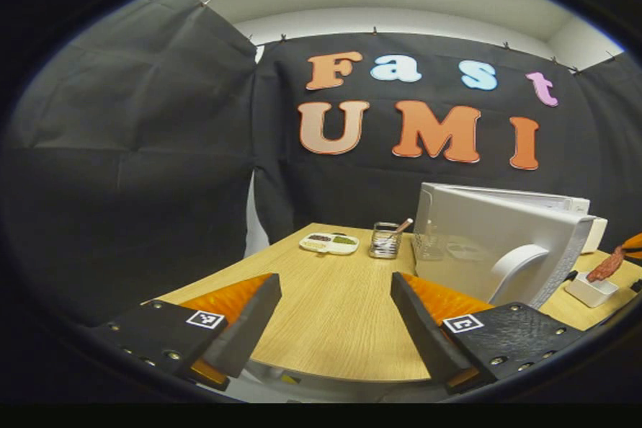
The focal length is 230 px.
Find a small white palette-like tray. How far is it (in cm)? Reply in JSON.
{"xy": [325, 243], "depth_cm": 67.3}
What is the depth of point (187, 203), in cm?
77.8
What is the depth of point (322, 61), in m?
1.055
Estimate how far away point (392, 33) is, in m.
0.973
